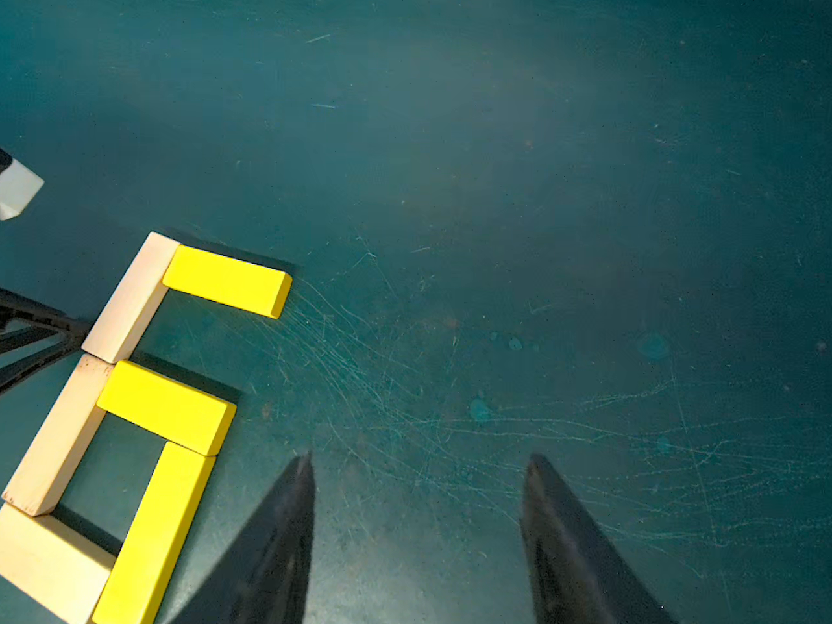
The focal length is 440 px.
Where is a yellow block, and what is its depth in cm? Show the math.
Location: (130, 599)
Endpoints: (128, 531), (179, 552)
Apparent span = sqrt((179 - 128)^2 + (552 - 531)^2) = 55 px
Real span: about 3.5 cm
Depth = focal length * real span / apparent span = 440 * 3.5 / 55 = 28.0 cm
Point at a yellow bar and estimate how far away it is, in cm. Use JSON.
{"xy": [160, 404], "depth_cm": 29.3}
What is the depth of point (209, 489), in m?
0.282
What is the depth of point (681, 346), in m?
0.278
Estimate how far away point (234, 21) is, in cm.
44.3
